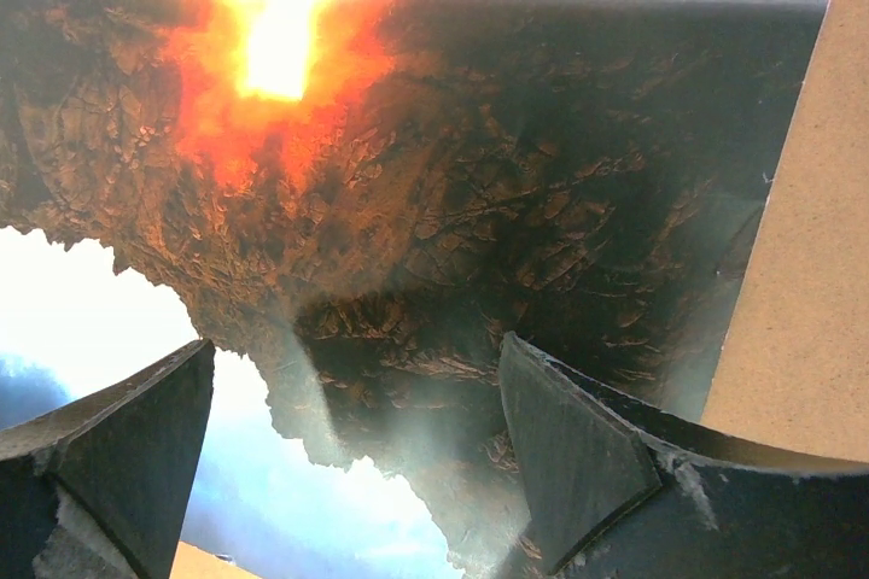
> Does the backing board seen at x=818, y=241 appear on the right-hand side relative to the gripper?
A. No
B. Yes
B.
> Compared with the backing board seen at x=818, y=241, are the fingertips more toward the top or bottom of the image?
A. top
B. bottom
B.
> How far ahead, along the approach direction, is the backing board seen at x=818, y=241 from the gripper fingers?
0.4 inches.
